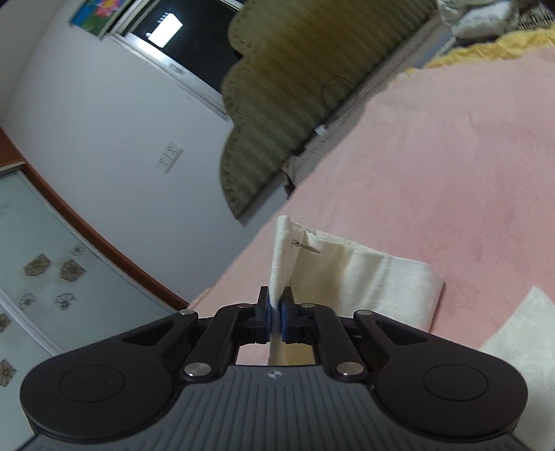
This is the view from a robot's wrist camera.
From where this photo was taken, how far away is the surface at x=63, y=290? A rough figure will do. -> The camera is 108 centimetres from the surface at x=63, y=290.
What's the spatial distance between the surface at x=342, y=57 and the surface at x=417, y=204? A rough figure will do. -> About 130 centimetres, straight-line.
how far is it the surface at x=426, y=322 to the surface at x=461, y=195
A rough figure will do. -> Approximately 14 centimetres.
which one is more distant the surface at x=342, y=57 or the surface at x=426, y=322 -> The surface at x=342, y=57 lies farther out.
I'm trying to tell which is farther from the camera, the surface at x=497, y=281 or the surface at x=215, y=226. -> the surface at x=215, y=226
